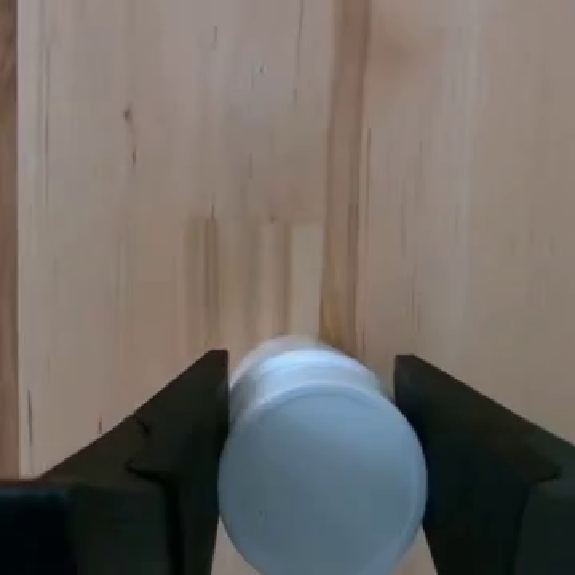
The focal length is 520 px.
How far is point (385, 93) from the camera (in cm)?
17.1
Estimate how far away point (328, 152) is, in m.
0.170
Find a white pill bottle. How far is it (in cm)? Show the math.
Pixel: (323, 473)
Edges: (222, 456), (422, 456)
Apparent span = 422 - 222 = 200 px
Physical span ≈ 3.3 cm
Distance = focal length · physical span / apparent span = 520 · 3.3 / 200 = 8.6 cm
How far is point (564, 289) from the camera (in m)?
0.181
